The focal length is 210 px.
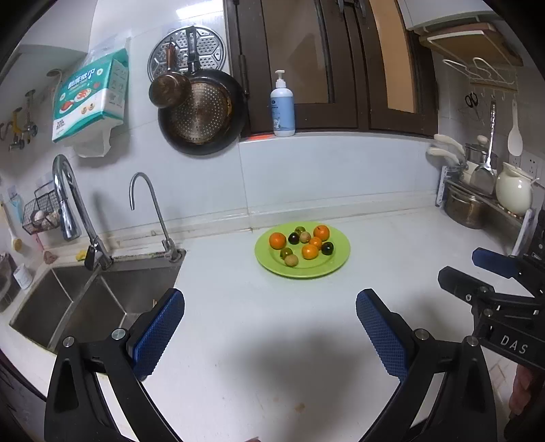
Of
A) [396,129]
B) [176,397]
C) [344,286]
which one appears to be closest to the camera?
[176,397]

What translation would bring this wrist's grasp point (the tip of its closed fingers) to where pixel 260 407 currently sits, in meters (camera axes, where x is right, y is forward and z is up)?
(-0.012, 0.065, -0.190)

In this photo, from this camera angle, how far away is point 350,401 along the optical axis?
0.611 ft

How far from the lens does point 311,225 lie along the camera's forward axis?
55.0 cm

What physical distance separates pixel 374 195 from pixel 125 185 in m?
0.77

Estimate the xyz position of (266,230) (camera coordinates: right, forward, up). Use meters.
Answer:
(-0.009, 0.592, 0.000)

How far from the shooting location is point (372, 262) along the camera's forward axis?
42.0 centimetres

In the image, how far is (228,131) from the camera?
0.44m

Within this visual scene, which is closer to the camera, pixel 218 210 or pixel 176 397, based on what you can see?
pixel 176 397

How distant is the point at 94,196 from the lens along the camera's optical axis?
499 millimetres

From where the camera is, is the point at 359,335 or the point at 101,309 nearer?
the point at 359,335

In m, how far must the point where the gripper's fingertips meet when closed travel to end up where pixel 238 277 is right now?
0.31

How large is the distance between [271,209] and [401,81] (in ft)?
2.15

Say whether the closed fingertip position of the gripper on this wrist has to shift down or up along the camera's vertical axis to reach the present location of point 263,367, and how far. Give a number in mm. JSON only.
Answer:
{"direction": "down", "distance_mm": 158}

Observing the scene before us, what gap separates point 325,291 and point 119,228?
0.65 meters

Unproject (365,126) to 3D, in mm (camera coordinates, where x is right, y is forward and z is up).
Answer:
(302, 555, 332)

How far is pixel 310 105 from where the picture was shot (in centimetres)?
52.1

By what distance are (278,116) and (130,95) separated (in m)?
0.41

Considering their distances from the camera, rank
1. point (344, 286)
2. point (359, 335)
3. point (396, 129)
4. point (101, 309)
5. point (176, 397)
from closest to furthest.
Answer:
point (176, 397) < point (359, 335) < point (344, 286) < point (101, 309) < point (396, 129)

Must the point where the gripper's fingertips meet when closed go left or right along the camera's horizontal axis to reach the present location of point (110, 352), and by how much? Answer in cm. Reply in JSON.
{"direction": "left", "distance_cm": 6.1}

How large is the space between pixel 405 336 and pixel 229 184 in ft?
1.76

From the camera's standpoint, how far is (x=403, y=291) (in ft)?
1.09

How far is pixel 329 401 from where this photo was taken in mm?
193

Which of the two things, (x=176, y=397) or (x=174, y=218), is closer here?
(x=176, y=397)

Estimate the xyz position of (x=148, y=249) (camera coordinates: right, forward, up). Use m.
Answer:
(-0.375, 0.564, -0.057)

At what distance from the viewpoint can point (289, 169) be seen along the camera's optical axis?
1.781 ft

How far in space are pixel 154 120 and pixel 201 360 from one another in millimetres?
550
